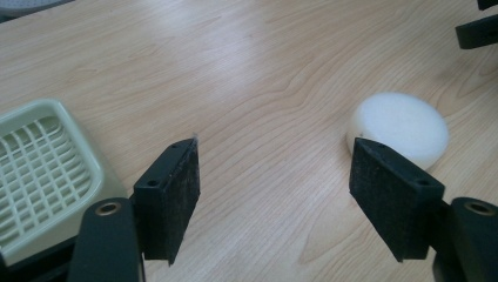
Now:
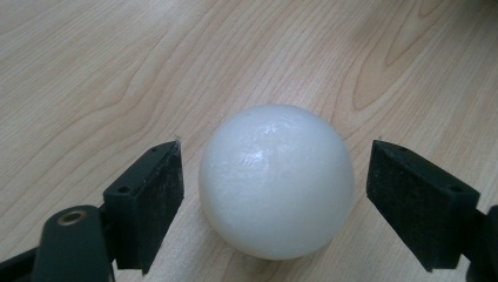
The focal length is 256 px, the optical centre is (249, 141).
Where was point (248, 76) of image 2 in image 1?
[365, 90]
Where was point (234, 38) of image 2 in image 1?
[355, 69]
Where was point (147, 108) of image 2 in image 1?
[302, 96]
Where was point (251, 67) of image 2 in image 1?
[367, 85]
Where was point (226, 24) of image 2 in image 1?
[349, 61]
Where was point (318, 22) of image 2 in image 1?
[410, 69]
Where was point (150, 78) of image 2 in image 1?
[303, 81]
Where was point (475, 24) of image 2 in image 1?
out of view
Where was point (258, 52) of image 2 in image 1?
[371, 78]
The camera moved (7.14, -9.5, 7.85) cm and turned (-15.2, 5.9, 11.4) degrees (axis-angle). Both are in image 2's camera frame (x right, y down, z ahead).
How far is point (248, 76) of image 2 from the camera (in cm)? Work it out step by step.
In image 1: (365, 90)
Lens distortion: small
Without the rotation = (365, 90) rotated by (15.2, -5.9, -11.4) degrees = (325, -4)
Shift in y = -4 - 76 = -80 px
Pixels from centre = -4 - 141 = -145 px
Depth = (focal length * move down - pixels from centre * move ahead) / shift = (256 * (-9.5) - (-145) * 7.85) / (-80) = (-2432 - (-1138.25)) / (-80) = -1293.75 / (-80) = 16.2 cm
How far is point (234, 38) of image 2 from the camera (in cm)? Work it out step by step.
In image 1: (355, 69)
Lens distortion: small
Without the rotation = (355, 69) rotated by (15.2, -5.9, -11.4) degrees = (312, -27)
Shift in x = 312 - 234 = 78 px
Pixels from centre = 312 - 249 = 63 px
Depth = (focal length * move right - pixels from centre * move ahead) / shift = (256 * 7.14 - 63 * 7.85) / 78 = (1827.84 - 494.55) / 78 = 1333.29 / 78 = 17.1 cm
